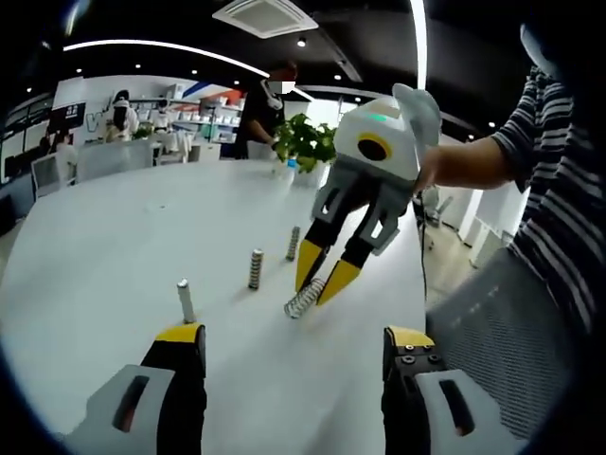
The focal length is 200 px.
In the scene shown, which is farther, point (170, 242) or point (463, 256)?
point (463, 256)

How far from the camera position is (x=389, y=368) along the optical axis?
0.07 meters

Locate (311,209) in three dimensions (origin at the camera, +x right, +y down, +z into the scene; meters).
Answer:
(0.034, -0.079, 0.595)

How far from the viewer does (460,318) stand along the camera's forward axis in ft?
0.68

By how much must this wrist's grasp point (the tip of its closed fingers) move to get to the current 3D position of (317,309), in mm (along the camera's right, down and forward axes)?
(19, 35, 124)

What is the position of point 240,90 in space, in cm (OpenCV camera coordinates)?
(-161.1, -397.9, 429.3)

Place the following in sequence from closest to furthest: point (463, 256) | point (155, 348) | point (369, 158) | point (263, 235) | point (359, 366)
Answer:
point (155, 348), point (369, 158), point (359, 366), point (263, 235), point (463, 256)

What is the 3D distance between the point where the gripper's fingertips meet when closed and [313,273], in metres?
0.07

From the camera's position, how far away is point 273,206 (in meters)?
0.55

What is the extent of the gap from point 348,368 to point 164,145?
2.99m

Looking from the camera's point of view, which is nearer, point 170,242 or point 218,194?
point 170,242

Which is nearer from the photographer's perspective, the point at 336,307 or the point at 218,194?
the point at 336,307

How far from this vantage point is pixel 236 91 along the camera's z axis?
4.31 metres

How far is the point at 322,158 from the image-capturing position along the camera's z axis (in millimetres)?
823

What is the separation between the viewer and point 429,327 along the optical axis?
0.801 feet

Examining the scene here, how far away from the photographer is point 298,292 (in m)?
0.17

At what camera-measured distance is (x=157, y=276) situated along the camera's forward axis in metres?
0.22

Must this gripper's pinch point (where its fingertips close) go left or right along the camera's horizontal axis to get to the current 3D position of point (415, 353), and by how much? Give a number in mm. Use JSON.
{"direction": "right", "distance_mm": 49}

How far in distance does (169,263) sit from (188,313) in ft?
0.39

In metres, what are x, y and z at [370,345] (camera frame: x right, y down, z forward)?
(0.082, 0.128, 0.197)

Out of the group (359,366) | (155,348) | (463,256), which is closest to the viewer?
(155,348)

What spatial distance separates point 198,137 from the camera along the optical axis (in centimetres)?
342.4

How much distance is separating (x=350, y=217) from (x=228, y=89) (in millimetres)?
5690

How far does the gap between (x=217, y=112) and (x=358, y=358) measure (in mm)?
4337

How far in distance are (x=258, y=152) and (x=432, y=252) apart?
119.88 inches

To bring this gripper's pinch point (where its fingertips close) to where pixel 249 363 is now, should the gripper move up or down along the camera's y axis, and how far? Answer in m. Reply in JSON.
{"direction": "down", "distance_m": 0.061}

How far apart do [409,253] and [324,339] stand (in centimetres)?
36.0
